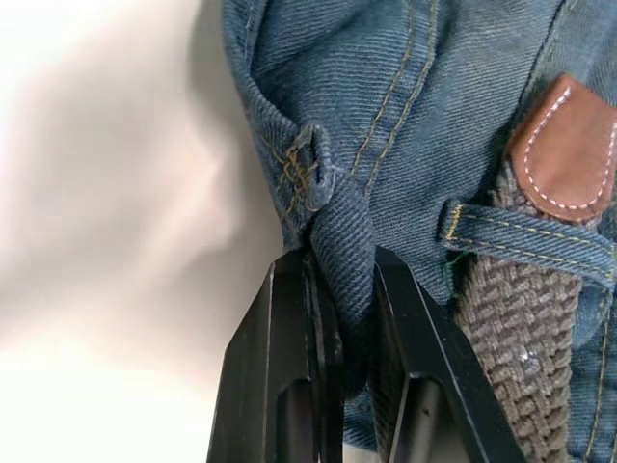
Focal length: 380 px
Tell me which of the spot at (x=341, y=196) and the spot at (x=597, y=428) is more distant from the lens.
The spot at (x=597, y=428) sits farther back.
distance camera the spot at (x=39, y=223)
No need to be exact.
9 cm, roughly.
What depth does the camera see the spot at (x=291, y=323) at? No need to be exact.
Roughly 6 cm.
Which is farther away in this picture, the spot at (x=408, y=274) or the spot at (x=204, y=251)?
the spot at (x=204, y=251)
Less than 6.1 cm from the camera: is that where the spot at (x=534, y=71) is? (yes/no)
No
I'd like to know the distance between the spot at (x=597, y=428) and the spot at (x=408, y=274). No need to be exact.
Approximately 8 cm.
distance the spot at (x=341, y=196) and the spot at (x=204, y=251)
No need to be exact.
That's roughly 5 cm.
